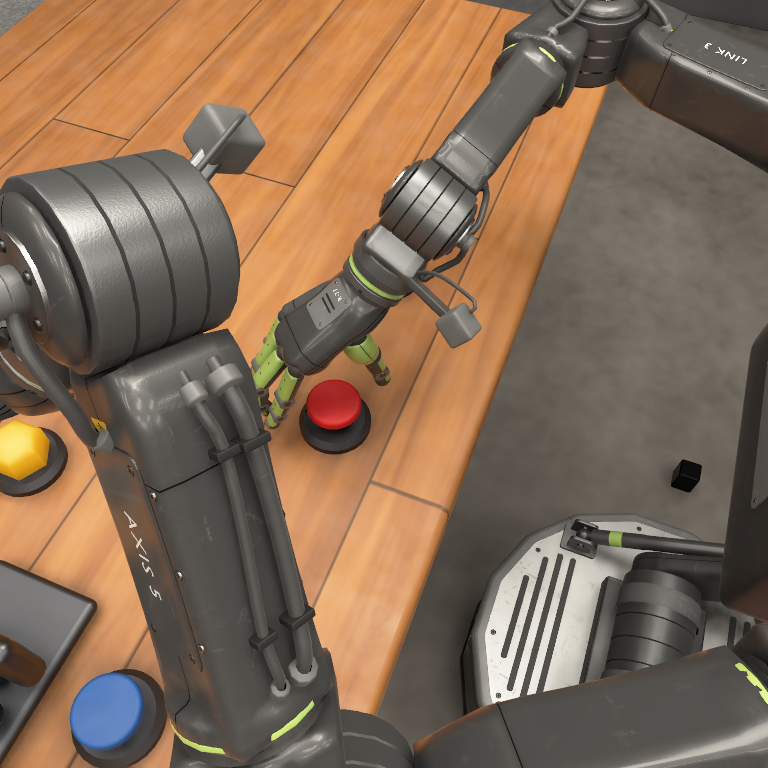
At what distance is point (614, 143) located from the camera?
2.224m

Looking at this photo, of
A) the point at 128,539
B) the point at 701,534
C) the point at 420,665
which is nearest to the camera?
the point at 128,539

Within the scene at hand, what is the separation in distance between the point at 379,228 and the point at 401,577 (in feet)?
1.047

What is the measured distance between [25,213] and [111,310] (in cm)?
3.7

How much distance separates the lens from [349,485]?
0.720 m

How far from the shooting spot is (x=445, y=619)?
55.06 inches

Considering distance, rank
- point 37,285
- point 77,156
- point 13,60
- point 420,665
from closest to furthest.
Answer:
point 37,285 → point 77,156 → point 13,60 → point 420,665

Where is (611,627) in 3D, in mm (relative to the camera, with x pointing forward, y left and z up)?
(1111, -353, -378)

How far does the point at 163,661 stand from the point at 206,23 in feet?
3.802

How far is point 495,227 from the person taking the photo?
930 mm

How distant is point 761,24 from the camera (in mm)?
2580

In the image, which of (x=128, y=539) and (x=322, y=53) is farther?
(x=322, y=53)

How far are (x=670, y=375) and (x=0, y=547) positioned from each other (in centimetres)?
150.2

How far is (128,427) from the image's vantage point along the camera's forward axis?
234 millimetres

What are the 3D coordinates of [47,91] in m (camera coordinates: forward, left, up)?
(1.082, 0.508, 0.442)

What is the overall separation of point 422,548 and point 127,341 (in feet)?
1.649

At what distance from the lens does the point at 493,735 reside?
1.170 ft

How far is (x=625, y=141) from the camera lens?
2230 mm

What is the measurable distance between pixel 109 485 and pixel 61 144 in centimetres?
90.6

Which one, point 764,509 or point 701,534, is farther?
point 701,534

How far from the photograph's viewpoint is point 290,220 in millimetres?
932

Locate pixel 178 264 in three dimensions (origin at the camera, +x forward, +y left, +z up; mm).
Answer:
(227, 65, 38)

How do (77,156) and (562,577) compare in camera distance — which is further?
(562,577)
